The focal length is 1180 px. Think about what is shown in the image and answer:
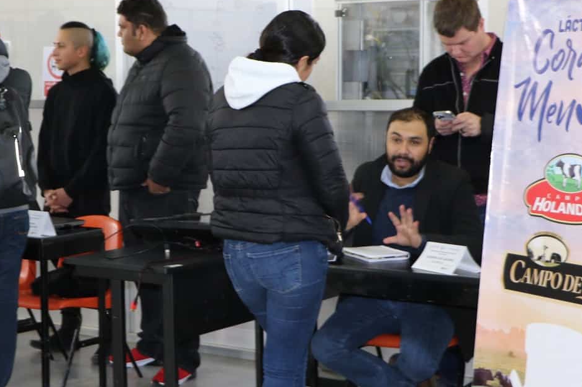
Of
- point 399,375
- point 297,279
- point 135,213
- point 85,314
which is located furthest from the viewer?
point 85,314

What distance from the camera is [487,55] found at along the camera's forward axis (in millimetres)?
4279

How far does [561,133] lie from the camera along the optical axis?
2.75 m

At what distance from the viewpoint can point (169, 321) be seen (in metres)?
3.72

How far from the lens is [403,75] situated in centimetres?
528

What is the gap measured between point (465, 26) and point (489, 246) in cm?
143

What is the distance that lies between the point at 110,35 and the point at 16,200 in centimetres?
191

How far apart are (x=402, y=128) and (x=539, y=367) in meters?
1.36

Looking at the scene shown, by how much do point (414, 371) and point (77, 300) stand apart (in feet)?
4.61

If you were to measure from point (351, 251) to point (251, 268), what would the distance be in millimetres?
542

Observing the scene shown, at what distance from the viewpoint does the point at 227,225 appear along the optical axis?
3307mm

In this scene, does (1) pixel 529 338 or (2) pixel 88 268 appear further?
(2) pixel 88 268

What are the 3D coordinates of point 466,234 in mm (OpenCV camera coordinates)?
(563, 134, 3901)

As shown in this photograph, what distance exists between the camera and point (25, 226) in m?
4.21

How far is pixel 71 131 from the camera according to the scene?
511cm

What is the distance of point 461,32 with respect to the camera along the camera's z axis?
163 inches

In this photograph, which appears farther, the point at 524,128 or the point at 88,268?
the point at 88,268

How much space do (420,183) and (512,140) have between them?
3.88 ft

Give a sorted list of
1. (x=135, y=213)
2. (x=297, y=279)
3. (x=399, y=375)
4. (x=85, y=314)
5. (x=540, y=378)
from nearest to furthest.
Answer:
(x=540, y=378) < (x=297, y=279) < (x=399, y=375) < (x=135, y=213) < (x=85, y=314)

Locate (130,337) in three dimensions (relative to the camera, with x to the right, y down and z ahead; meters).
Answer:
(-0.76, 0.69, 5.58)

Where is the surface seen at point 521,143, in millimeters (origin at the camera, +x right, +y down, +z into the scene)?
(534, -117, 2825)

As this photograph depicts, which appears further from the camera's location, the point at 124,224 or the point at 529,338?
the point at 124,224

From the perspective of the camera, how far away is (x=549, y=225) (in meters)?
2.76
